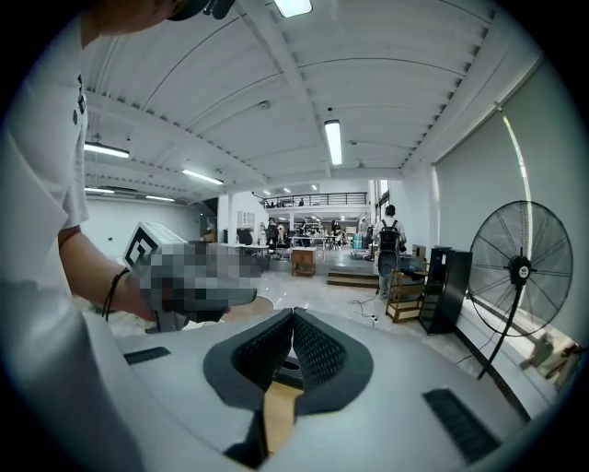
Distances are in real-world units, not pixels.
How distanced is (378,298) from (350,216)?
4.051 m

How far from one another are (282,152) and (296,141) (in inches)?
18.80

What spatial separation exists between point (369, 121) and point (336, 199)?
4.153 metres

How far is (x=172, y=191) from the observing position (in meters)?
3.968

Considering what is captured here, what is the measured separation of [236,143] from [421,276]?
3.701 m

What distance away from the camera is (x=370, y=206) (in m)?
5.222

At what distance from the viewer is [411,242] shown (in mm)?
2627

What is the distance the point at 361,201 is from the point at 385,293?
419.3 cm

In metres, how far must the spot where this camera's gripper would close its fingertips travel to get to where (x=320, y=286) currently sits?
3.133

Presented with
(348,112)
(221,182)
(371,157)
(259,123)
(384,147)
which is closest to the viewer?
(348,112)

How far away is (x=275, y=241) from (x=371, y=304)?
344.4 cm

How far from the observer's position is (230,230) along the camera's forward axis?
15.548 ft

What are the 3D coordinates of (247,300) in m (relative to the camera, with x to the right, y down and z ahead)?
(-0.067, 0.085, 0.177)

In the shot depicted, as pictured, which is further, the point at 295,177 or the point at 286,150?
the point at 295,177

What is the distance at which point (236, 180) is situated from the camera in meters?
4.069

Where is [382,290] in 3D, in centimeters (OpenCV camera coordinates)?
(162.1, 97.8, 225.8)

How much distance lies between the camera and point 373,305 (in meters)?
2.046

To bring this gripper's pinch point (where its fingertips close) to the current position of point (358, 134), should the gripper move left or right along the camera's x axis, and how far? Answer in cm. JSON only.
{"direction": "right", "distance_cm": 107.0}

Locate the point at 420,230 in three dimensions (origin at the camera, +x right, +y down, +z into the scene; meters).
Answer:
(2.546, -0.156, 2.273)

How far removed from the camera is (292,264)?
383.9 cm

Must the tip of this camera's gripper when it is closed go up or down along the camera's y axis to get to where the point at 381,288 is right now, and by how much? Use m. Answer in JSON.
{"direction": "down", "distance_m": 0.872}

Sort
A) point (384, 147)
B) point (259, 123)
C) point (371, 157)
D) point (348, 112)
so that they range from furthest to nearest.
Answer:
point (371, 157) > point (384, 147) > point (259, 123) > point (348, 112)

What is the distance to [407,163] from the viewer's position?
2.454 metres

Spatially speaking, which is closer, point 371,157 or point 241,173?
point 371,157

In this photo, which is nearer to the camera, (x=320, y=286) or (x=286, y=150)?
(x=286, y=150)

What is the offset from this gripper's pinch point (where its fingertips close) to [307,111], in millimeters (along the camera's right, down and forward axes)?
(158, -1634, 1252)

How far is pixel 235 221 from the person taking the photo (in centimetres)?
485.6
